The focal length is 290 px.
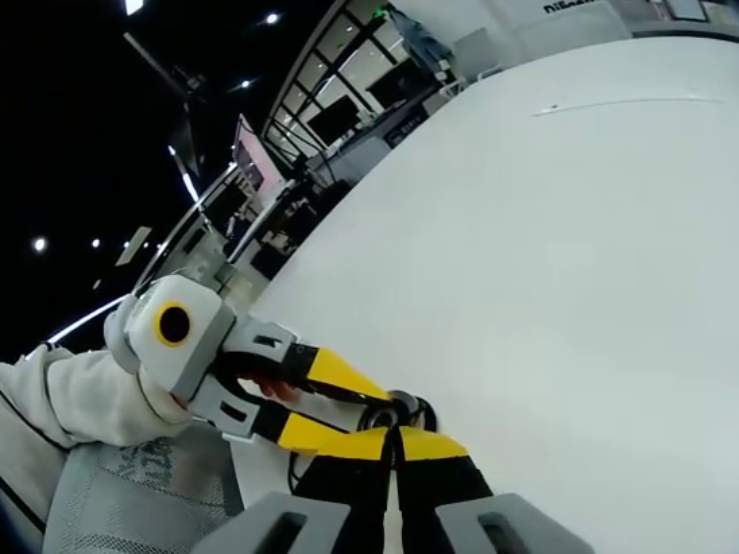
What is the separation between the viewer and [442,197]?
1.021 feet

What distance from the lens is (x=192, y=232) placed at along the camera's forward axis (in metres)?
4.805

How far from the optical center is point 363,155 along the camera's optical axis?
2187mm

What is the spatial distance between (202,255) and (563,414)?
584.3 cm

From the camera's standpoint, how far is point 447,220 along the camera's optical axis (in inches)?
10.62

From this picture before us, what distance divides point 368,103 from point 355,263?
4.262m

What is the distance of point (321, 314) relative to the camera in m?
0.314

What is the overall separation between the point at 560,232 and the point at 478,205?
0.336 ft

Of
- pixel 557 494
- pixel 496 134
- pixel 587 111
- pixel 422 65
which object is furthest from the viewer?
pixel 422 65

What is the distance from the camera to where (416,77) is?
2.044m

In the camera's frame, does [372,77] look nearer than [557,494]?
No

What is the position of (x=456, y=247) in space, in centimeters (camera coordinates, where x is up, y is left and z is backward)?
(2.5, -7.1, -22.7)

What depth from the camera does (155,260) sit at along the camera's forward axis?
4.515 meters

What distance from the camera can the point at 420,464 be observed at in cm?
7.2

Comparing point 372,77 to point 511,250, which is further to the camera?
point 372,77

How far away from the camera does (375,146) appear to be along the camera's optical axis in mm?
2038

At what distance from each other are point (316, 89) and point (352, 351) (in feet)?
16.493

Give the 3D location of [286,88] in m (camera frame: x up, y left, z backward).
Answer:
(3.309, 1.485, -4.046)

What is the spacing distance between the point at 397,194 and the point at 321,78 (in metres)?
4.598

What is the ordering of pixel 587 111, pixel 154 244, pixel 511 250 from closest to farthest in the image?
pixel 511 250, pixel 587 111, pixel 154 244

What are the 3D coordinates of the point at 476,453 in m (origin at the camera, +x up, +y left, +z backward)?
(-0.080, -0.048, -0.105)

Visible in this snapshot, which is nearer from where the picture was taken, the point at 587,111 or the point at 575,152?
the point at 575,152

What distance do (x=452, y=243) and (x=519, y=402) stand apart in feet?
0.507
